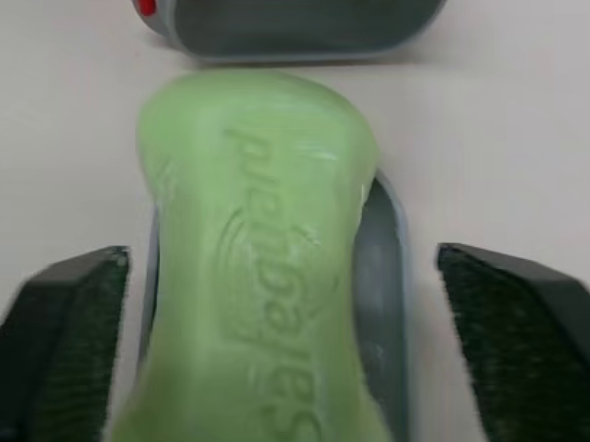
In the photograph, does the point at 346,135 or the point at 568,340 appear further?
the point at 346,135

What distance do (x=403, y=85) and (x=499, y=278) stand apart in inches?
2.81

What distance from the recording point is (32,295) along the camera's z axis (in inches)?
2.86

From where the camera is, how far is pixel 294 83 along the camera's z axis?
0.365ft

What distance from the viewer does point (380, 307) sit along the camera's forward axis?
115mm

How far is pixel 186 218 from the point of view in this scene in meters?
0.098

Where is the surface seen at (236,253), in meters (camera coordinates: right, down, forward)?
(-0.010, 0.006, 0.096)

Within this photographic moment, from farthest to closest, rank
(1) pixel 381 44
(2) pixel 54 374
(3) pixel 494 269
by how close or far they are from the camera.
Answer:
(1) pixel 381 44, (3) pixel 494 269, (2) pixel 54 374

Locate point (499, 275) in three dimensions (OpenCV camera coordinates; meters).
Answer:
(0.029, 0.008, 0.085)

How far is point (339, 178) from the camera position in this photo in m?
0.103

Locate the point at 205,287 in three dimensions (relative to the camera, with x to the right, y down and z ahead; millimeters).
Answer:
(-15, 11, 92)

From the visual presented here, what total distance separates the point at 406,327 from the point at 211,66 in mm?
77

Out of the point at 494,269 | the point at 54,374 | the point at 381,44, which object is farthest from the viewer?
the point at 381,44

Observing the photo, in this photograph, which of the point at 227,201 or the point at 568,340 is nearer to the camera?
the point at 568,340

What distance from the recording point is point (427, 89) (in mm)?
143

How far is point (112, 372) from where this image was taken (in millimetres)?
93

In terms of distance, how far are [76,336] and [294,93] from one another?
0.061m

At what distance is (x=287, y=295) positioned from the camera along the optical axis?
93mm

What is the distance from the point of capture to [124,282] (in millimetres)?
103

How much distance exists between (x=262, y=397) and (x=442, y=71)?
9.8 cm

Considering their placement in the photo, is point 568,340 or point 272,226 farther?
point 272,226
